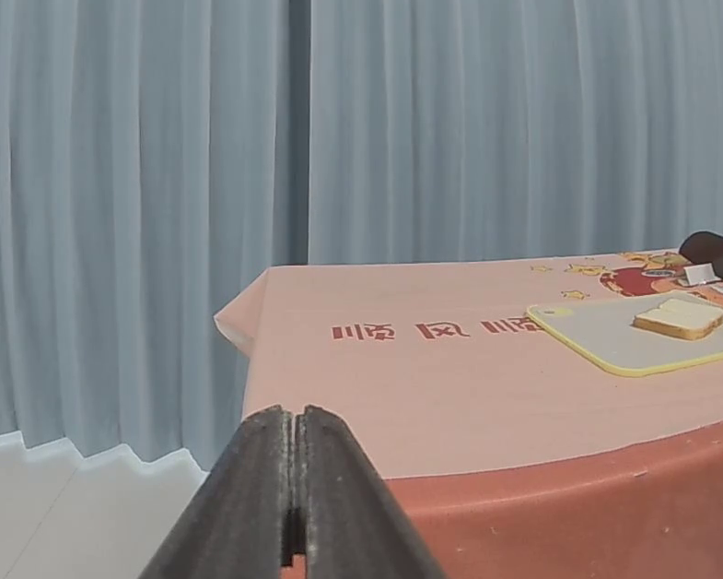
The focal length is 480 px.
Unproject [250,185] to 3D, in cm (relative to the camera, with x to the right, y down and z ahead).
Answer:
(-29.0, -26.7, 121.6)

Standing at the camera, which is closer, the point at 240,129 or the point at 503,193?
the point at 240,129

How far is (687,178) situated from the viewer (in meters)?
1.455

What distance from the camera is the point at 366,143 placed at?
1259 millimetres

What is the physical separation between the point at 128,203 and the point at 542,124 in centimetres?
121.2

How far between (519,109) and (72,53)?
4.195 feet

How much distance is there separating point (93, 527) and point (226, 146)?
1.096m

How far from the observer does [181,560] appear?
0.192 feet

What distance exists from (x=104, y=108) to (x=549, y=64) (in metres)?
1.312

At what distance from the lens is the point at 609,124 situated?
1377mm

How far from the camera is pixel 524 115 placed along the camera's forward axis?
1.297 m

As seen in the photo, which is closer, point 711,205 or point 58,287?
point 58,287

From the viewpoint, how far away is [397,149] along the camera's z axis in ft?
4.117

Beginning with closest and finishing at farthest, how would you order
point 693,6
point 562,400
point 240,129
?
point 562,400, point 240,129, point 693,6

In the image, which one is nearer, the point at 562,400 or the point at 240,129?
the point at 562,400

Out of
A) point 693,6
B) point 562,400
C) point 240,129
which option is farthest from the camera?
point 693,6

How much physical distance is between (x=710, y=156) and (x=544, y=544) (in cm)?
170.0

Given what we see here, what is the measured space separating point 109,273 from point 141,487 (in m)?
0.650

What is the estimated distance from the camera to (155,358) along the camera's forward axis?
133.6cm

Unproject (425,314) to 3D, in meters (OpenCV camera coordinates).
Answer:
(0.076, 0.031, 0.588)

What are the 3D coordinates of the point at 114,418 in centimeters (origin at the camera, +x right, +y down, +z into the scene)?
(-76.3, 44.3, 142.3)

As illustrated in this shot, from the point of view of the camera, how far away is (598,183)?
1431 mm

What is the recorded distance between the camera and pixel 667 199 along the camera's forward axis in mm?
1468
